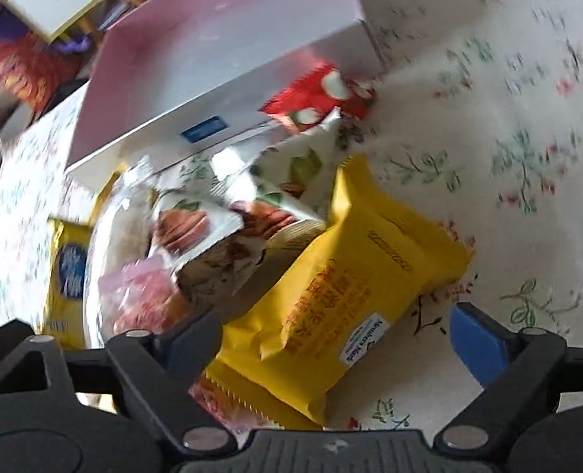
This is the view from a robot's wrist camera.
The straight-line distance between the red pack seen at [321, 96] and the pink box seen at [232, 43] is 17.6 centimetres.
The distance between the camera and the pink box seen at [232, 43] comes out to 34.5 centimetres.
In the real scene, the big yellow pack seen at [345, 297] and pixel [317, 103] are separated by 10.3 centimetres, point to point.
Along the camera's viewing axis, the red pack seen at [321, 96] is 21.1 centimetres out.
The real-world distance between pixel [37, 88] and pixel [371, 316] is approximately 147.9 centimetres.
